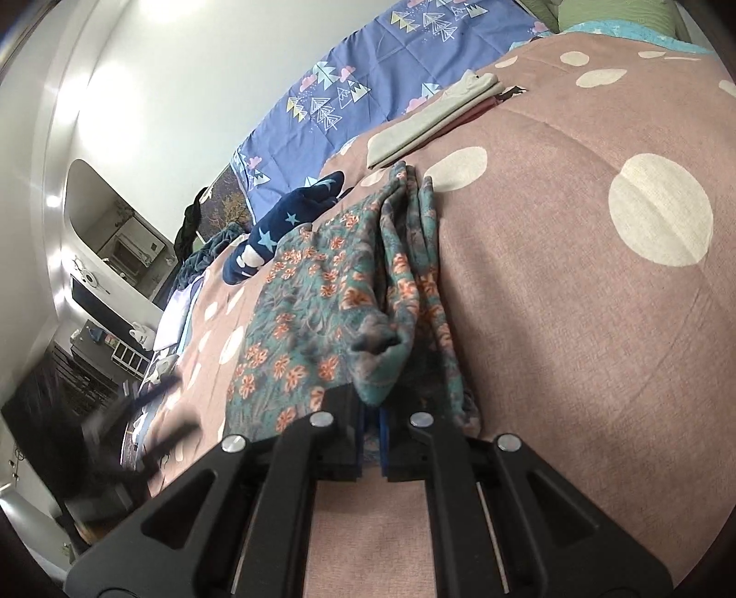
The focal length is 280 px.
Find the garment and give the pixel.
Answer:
(331, 295)

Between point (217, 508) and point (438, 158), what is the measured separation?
0.31m

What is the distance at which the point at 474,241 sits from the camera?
0.17 m

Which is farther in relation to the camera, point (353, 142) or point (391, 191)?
point (353, 142)

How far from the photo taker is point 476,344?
12.7 cm

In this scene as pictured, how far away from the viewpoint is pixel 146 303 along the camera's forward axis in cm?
266.2

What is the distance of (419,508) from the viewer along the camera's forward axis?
4.12 inches

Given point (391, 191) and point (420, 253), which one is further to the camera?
point (391, 191)

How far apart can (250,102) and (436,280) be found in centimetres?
145.0

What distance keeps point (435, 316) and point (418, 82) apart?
1.02m

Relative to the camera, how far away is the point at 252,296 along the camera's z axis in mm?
459

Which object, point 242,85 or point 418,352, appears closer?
point 418,352

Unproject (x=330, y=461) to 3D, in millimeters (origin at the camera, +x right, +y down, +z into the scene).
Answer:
(-11, 49, 70)

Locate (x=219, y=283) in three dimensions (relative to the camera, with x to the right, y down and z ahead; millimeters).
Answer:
(-499, -27, 857)

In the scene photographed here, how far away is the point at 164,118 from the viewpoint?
1125 millimetres

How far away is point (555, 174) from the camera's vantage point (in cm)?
14.1

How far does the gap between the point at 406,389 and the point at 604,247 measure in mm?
115

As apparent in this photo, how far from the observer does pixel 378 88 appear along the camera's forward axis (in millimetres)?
853
